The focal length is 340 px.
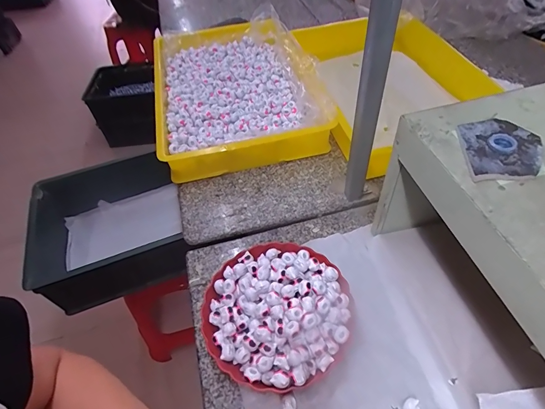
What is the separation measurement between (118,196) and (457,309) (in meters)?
0.990

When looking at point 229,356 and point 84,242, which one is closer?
point 229,356

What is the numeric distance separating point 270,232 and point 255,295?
0.176 meters

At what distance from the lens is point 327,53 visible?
1.138 m

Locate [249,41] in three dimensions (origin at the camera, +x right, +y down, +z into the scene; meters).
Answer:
(-0.075, -0.535, 1.117)

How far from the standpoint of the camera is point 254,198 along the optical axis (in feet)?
2.532

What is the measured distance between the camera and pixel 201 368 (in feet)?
1.815

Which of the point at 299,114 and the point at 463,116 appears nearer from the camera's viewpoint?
the point at 463,116

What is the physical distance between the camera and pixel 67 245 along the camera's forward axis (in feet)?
3.375

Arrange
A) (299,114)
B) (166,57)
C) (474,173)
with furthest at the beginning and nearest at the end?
(166,57) > (299,114) > (474,173)

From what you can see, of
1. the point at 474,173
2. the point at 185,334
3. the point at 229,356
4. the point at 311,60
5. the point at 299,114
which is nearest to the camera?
the point at 474,173

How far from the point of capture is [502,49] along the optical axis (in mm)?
1101

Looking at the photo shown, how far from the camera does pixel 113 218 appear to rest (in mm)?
1093

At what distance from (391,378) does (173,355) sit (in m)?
1.007

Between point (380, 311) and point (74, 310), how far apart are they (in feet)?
2.510

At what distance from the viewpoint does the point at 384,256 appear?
657mm

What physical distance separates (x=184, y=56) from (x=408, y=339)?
100.3 cm

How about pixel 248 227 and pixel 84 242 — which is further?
pixel 84 242

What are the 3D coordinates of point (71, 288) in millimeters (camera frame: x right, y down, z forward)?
(-478, 200, 810)

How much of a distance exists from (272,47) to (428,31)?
0.488 metres

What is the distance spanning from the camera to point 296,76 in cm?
86.7

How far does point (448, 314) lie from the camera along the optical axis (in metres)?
0.571

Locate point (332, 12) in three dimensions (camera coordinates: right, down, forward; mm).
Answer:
(242, -774, 1371)
